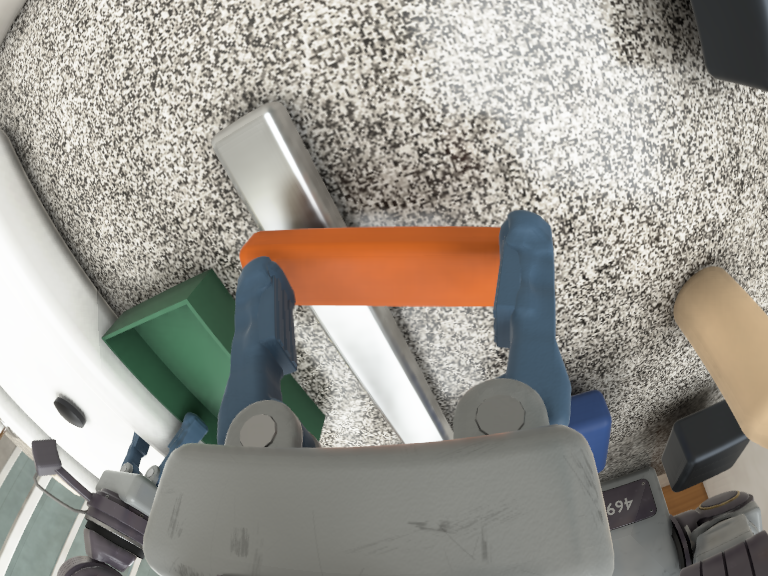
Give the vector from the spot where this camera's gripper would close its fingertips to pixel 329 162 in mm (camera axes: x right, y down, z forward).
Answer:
(-30, -54, 56)

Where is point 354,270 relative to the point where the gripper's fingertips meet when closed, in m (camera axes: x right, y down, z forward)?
(-0.013, 0.003, 0.019)

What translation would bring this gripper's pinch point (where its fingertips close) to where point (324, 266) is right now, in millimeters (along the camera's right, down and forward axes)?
(-25, 2, 19)

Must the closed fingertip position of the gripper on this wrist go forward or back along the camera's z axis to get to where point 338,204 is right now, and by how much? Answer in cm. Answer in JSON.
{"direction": "forward", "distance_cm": 7.0}

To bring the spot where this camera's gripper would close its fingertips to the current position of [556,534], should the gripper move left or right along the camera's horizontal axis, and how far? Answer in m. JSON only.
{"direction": "right", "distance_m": 0.018}

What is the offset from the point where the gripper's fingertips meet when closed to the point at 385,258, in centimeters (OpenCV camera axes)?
(-0.1, -0.1, 1.5)

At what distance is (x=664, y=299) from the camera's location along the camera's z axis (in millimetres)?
205

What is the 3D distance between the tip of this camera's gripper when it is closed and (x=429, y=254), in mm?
20

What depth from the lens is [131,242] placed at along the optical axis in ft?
0.713

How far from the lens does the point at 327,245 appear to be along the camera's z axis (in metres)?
0.140

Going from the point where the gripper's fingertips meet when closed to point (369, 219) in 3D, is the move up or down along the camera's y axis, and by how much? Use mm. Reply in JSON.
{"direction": "up", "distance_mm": 27}

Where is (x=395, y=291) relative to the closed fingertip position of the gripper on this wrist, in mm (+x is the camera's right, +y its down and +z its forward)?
(3, 12, 23)

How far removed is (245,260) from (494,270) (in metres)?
0.100

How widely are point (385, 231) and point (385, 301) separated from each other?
0.028 m

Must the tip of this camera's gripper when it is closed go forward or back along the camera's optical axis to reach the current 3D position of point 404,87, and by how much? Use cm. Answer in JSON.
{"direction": "forward", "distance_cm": 3.2}

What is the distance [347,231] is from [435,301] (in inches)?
1.80

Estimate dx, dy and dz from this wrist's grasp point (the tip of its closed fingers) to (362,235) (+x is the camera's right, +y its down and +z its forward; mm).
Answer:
(-10, -11, 21)

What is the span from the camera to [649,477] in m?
0.321

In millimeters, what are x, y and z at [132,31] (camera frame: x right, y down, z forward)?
(-143, -146, 136)

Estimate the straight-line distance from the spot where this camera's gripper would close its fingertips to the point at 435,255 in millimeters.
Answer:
21
